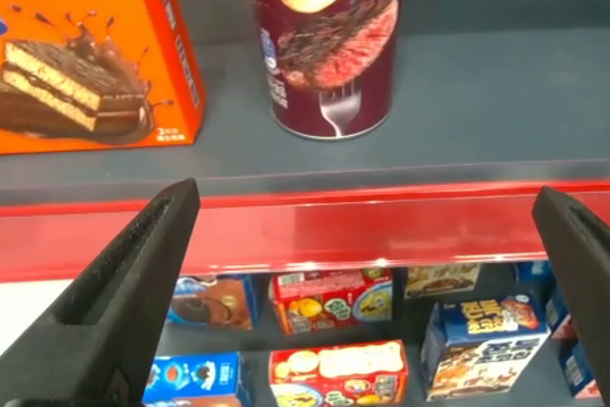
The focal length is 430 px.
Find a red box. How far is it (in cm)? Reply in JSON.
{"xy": [324, 299], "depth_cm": 54.0}
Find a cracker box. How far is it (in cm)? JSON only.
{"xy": [345, 375], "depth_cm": 46.4}
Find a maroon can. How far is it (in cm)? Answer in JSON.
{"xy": [326, 19], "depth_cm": 17.7}
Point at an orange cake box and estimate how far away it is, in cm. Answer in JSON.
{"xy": [54, 65], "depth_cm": 19.0}
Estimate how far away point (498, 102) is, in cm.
23.3
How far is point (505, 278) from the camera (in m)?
0.611
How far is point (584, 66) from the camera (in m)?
0.250
